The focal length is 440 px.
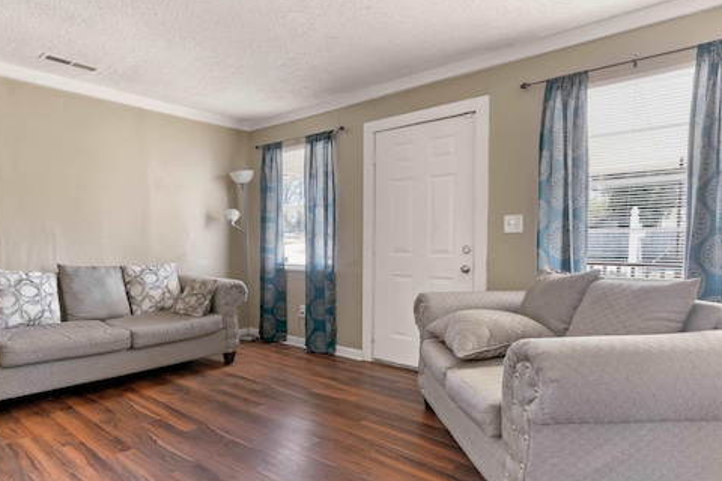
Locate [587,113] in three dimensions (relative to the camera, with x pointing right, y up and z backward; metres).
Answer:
(1.41, 0.80, -2.96)

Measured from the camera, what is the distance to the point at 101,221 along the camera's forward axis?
12.4 feet

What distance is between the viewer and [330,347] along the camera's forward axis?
4.21 meters

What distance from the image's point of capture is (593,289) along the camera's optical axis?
90.3 inches

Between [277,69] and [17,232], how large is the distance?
2.43m

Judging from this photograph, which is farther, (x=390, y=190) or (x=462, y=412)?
(x=390, y=190)

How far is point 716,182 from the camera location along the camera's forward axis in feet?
8.35

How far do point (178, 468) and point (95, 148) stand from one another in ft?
9.72

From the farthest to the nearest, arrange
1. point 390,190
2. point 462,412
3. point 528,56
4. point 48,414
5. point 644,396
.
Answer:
point 390,190 > point 528,56 > point 48,414 > point 462,412 > point 644,396

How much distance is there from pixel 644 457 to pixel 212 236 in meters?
4.10

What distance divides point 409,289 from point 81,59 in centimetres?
314

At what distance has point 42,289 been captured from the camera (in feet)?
10.2

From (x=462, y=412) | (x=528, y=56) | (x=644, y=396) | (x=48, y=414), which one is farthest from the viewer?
(x=528, y=56)

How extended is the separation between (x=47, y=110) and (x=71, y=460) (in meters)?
2.81

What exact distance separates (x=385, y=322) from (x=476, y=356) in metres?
1.75

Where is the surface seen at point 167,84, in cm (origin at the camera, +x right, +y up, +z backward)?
(-169, 136, -372)

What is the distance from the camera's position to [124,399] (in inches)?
114

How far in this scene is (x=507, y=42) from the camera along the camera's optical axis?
3201 millimetres

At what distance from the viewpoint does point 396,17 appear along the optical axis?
108 inches

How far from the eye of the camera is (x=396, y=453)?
7.47 ft

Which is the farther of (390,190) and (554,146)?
(390,190)

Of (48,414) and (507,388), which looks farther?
(48,414)

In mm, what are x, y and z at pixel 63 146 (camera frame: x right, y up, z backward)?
(-2518, 797, -3512)
